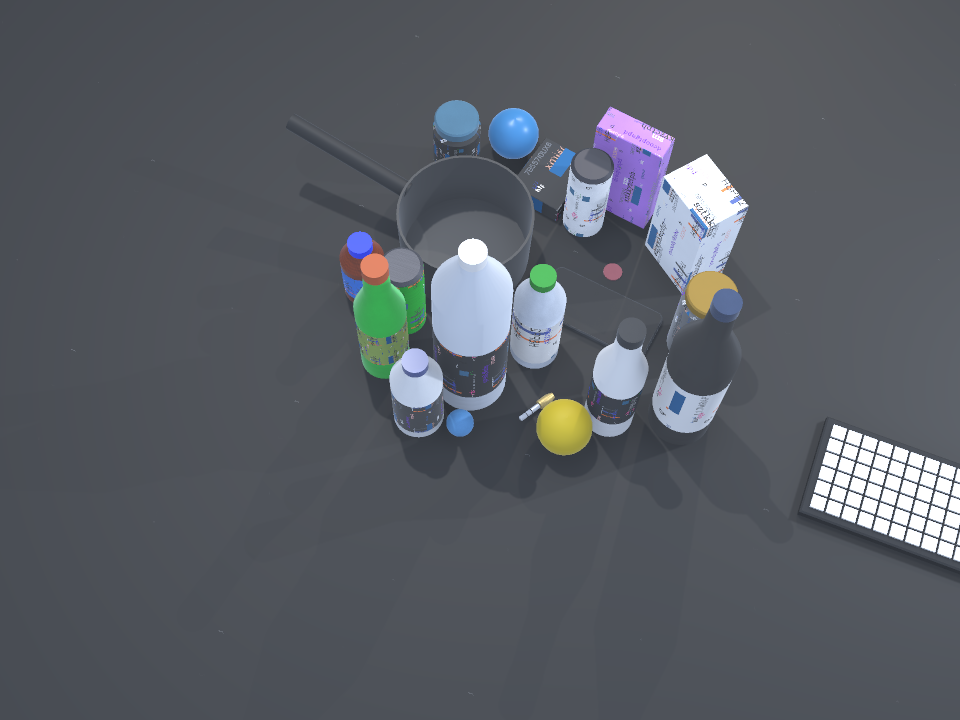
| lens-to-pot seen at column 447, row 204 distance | 1.62 m. |
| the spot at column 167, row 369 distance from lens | 1.52 m. |
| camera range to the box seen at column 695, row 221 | 1.44 m. |
